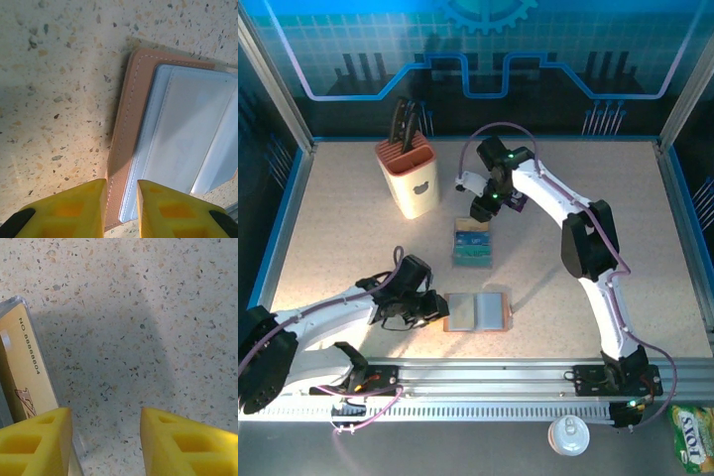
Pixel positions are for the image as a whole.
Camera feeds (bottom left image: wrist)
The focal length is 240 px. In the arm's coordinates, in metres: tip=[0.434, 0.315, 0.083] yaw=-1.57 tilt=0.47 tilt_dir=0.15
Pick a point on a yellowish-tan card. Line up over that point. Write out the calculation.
Yellowish-tan card: pixel (23, 365)
Spot straight below the gripper: (113, 382)
Offset right in the picture ~ -0.038 m
Offset up in the picture ~ 0.020 m
Picture right, in the arm's axes = (cos(yaw), sin(yaw)) = (cos(-1.57), sin(-1.57)) = (0.001, -1.000)
Picture up, in the arm's axes = (-sin(yaw), cos(yaw)) = (1.000, 0.001)
Move = offset right * picture right + offset up * picture up = -0.038 * (0.001, -1.000) + 0.020 * (1.000, 0.001) = (0.020, 0.038) m
Target = tip + move = (0.434, 0.315) + (0.020, 0.038) = (0.454, 0.353) m
Length of the move = sqrt(0.020**2 + 0.038**2) = 0.043 m
Lined up before the move (within 0.02 m)? 0.043 >= 0.02, so no
